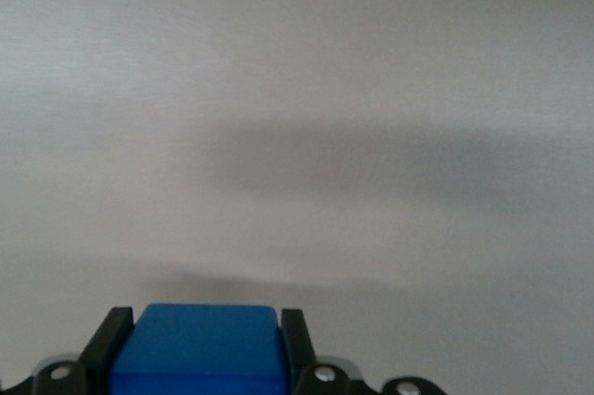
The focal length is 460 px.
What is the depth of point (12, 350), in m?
0.204
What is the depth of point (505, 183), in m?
0.183
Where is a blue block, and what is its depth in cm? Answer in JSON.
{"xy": [199, 384], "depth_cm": 11.7}
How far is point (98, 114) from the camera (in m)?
0.187
